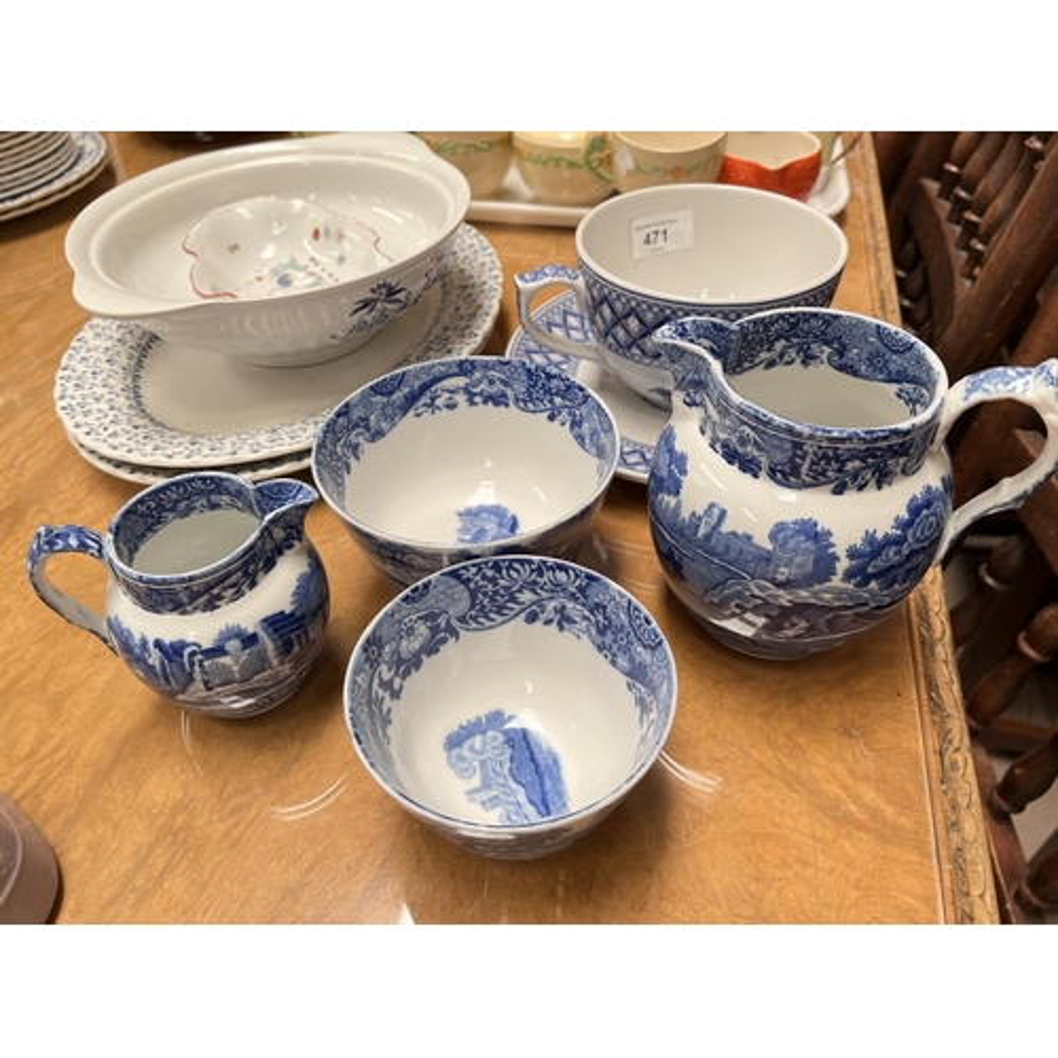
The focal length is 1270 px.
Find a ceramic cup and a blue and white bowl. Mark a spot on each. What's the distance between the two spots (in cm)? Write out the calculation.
Ceramic cup: pixel (684, 269), depth: about 78.5 cm
Blue and white bowl: pixel (511, 703), depth: about 61.6 cm
Gap across the image: about 26.6 cm
Depth gap = 78.5 - 61.6 = 16.9 cm
Straight-line distance = sqrt(gap across the image^2 + depth gap^2) = sqrt(26.6^2 + 16.9^2) = 31.5 cm
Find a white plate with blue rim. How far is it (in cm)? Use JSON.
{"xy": [250, 398], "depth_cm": 75.2}
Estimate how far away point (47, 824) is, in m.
0.586
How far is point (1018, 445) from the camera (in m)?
0.776
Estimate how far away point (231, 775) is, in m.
0.599
